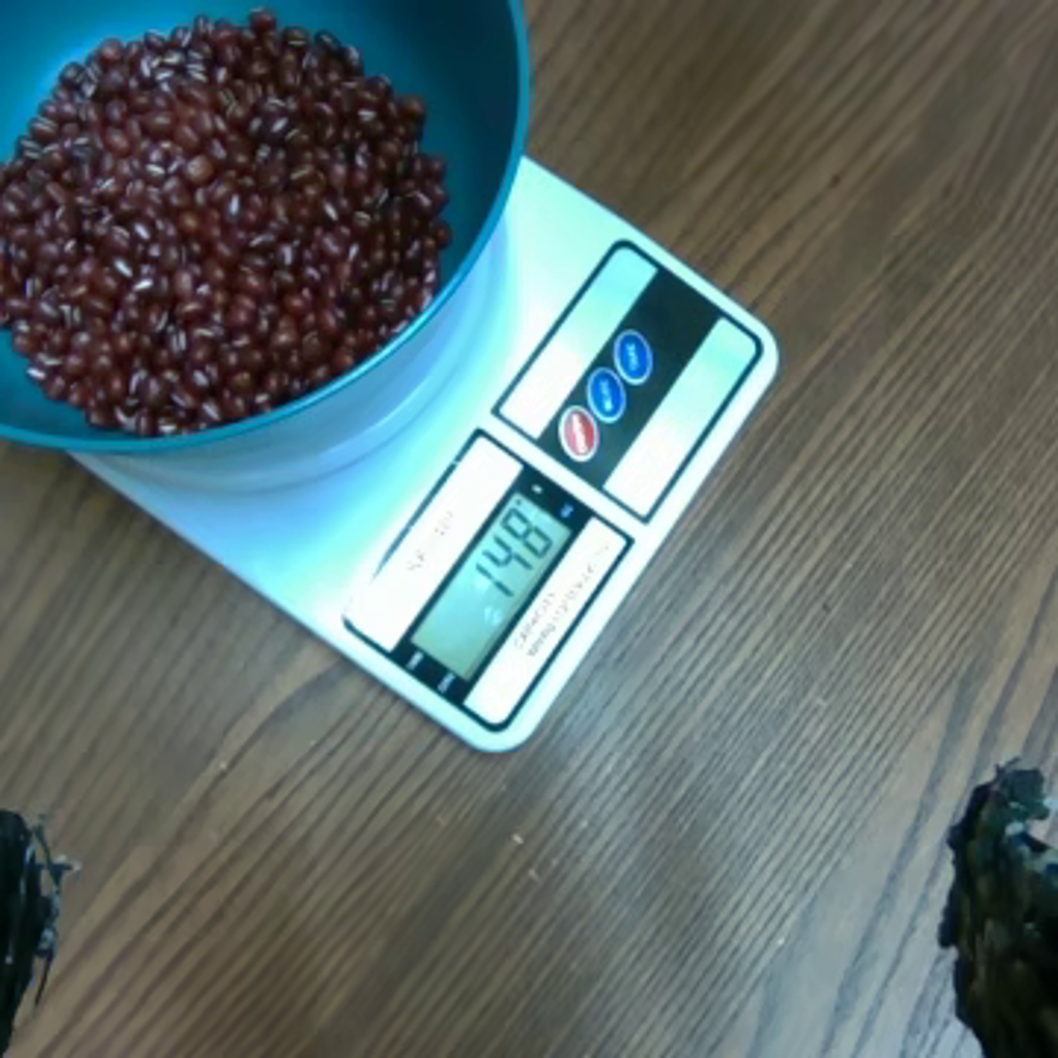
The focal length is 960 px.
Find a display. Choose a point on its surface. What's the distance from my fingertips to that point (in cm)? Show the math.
Where the fingertips would meet: pixel (501, 869), depth ≈ 9.5 cm
Display: pixel (489, 589), depth ≈ 26.9 cm
Forward = object depth - fingertip depth = 26.9 - 9.5 = 17.4 cm
Right of the fingertips ≈ -0.5 cm
Down from the fingertips ≈ -1.7 cm
Straight-line distance = √(forward² + right² + down²) = √(17.4² + (-0.5)² + (-1.7)²) = 17.5 cm
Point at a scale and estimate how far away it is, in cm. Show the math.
Position in the image: (451, 512)
Edges: (292, 613), (590, 201)
Size in the image = √((590 - 292)² + (613 - 201)²) = 508 px
Physical size ≈ 15.0 cm
Depth = focal length × physical size / size in the image = 960 × 15.0 / 508 = 28.3 cm
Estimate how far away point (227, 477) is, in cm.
25.4
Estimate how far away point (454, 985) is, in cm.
26.6
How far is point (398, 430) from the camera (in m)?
0.27
